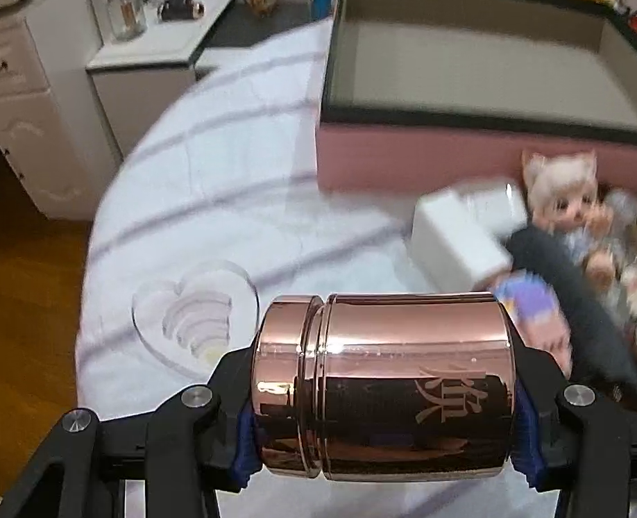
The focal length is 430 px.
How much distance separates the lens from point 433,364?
3.35 inches

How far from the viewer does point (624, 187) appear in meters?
0.222

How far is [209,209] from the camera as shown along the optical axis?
239 millimetres

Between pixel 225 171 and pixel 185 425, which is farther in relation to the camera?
pixel 225 171

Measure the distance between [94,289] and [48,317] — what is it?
1.016m

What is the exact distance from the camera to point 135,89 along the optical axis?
0.934m

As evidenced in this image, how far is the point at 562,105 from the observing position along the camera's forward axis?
0.288 meters

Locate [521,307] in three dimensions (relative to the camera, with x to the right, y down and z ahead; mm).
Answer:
(77, 20, 151)

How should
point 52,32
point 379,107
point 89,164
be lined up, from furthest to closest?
point 89,164 > point 52,32 > point 379,107

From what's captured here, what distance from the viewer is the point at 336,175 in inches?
9.32

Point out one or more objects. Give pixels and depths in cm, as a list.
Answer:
- copper-colored canister (384,385): 8.4 cm
- bed (268,191): 24.6 cm
- pink box (504,163): 21.6 cm
- doll (560,198): 19.5 cm

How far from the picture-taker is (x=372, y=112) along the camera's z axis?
204mm

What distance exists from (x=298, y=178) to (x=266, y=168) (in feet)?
0.071

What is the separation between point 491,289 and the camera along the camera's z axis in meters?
0.166

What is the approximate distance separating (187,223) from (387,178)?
4.58 inches

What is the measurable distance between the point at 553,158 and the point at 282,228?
0.512ft

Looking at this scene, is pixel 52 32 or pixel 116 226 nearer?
pixel 116 226

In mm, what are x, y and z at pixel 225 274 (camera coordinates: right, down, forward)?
(-48, 9, 215)
